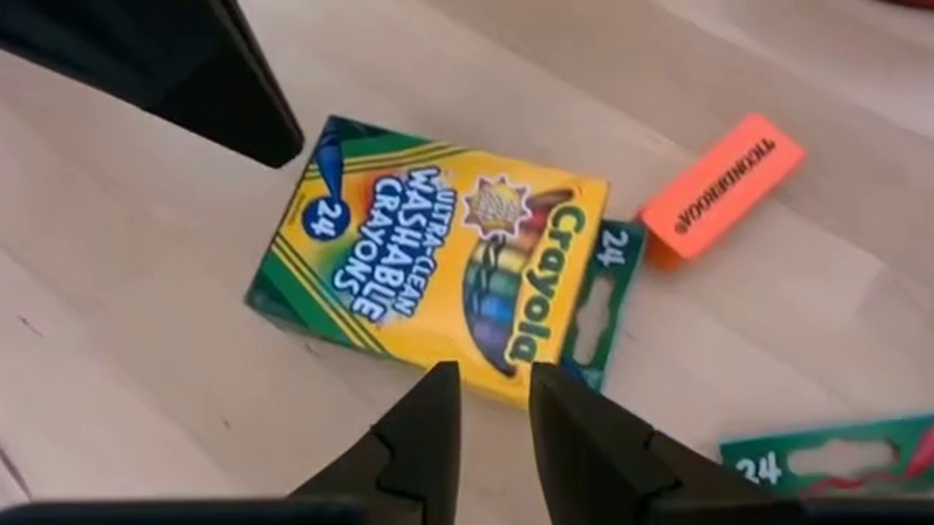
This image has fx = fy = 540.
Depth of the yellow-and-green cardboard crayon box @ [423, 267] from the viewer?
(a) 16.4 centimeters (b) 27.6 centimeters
(a) 16.4 centimeters
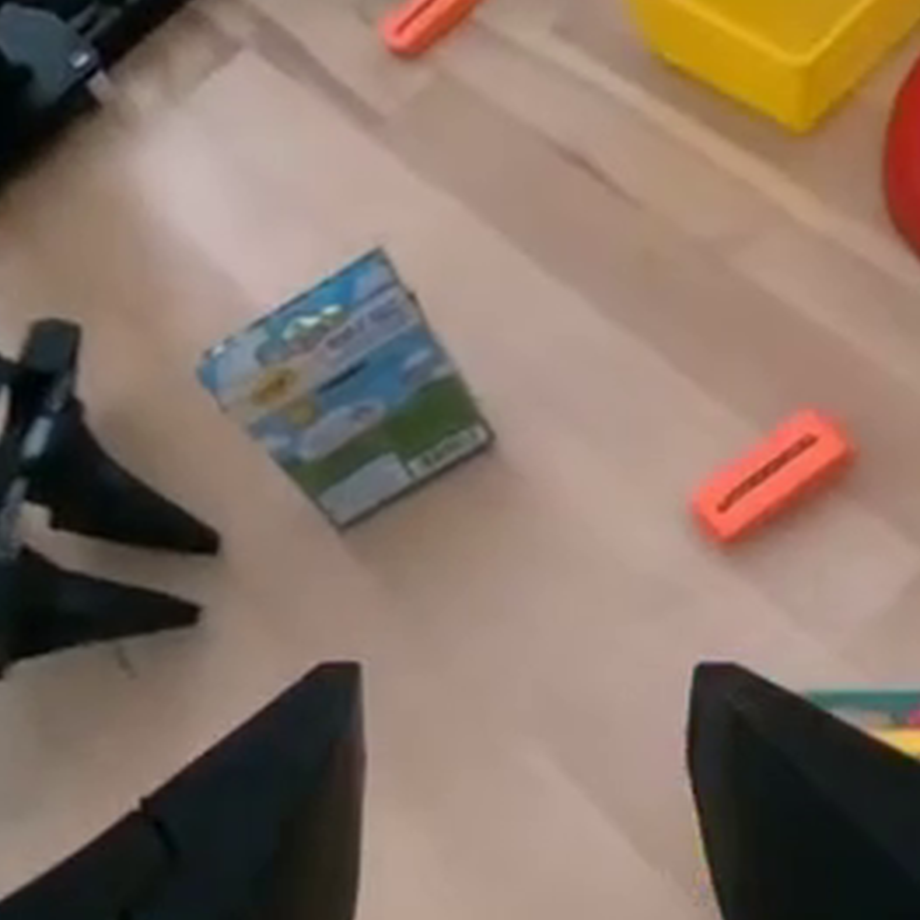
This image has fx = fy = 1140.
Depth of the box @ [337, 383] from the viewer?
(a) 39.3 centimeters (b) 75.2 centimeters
(a) 39.3 centimeters
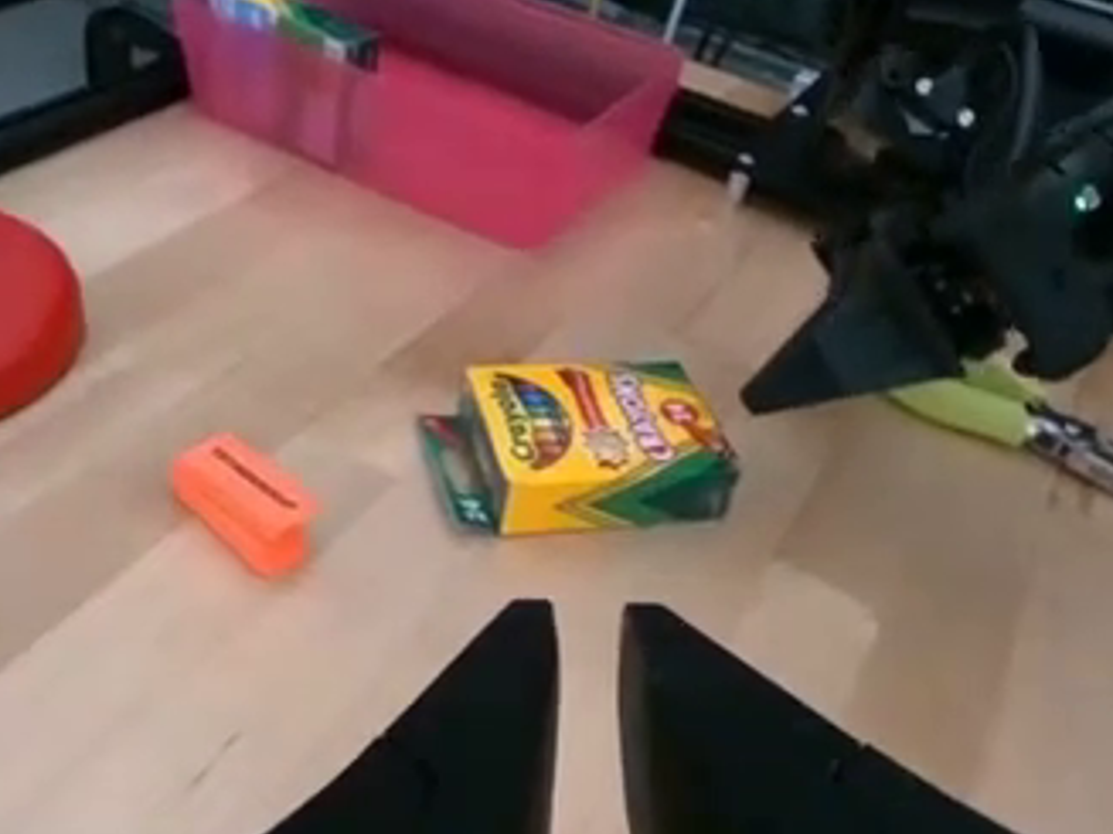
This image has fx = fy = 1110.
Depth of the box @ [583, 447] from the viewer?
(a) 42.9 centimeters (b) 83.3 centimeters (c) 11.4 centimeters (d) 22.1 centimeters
(a) 42.9 centimeters
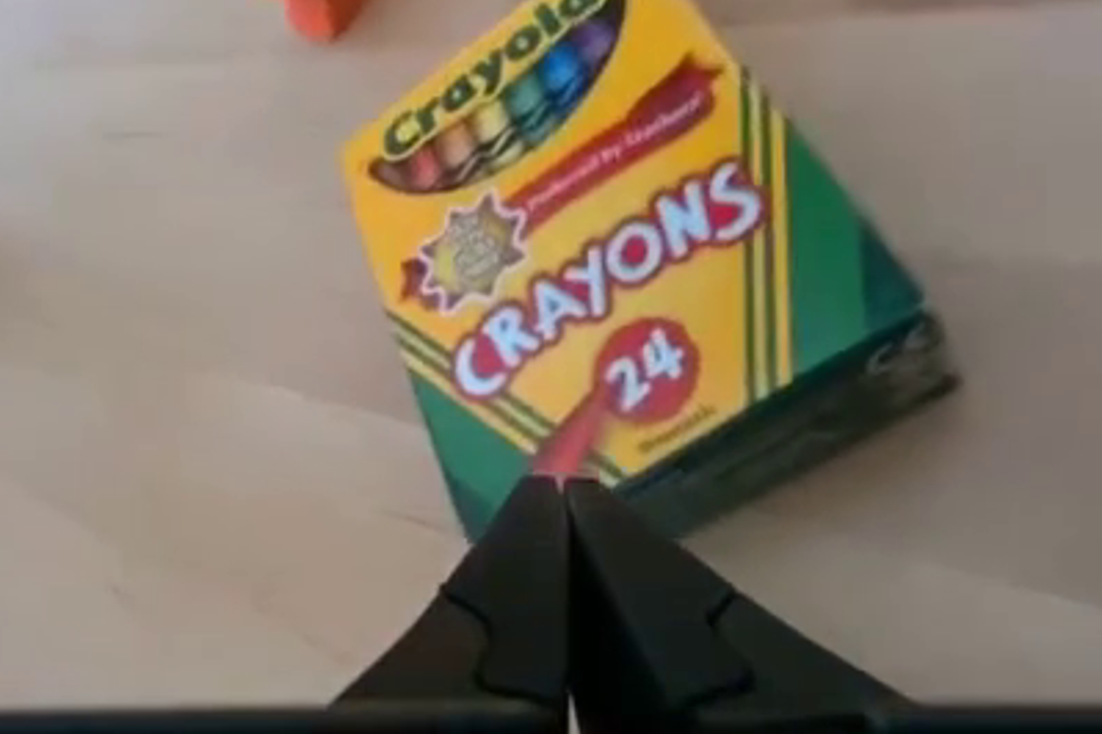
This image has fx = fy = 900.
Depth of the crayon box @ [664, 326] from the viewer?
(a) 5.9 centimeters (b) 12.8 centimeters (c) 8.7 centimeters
(b) 12.8 centimeters
